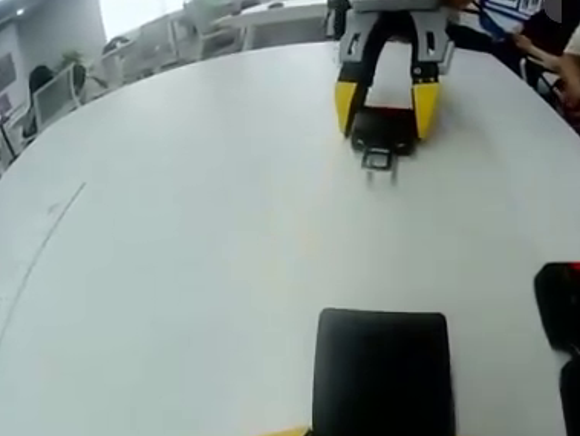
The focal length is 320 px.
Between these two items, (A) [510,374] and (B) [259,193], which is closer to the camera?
(A) [510,374]

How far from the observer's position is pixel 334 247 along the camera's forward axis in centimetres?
18.5

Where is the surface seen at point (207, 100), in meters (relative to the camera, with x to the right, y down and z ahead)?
(-0.120, -0.165, 0.422)

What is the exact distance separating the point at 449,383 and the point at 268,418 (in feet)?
0.26

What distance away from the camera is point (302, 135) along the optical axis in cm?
29.2

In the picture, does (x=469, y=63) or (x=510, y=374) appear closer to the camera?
(x=510, y=374)

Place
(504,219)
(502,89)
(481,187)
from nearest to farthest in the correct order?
(504,219) → (481,187) → (502,89)

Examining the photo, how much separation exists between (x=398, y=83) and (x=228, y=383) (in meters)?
0.38

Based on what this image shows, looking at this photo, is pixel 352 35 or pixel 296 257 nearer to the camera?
pixel 296 257

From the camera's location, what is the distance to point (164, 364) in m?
0.15

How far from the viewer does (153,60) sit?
321.4 cm

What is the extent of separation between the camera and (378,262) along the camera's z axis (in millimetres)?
171

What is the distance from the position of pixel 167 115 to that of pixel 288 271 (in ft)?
1.12

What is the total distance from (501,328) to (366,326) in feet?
0.26

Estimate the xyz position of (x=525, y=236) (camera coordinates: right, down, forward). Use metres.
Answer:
(0.148, 0.006, 0.167)

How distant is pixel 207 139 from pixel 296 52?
0.34 meters

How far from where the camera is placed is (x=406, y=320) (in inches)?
4.21

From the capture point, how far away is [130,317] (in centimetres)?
17.6

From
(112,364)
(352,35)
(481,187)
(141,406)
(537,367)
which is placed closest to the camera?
(537,367)

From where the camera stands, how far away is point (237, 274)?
18.3 cm

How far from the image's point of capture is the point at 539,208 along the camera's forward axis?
0.601ft

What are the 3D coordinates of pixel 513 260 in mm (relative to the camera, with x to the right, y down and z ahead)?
(129, 21, 155)

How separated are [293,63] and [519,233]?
17.44 inches
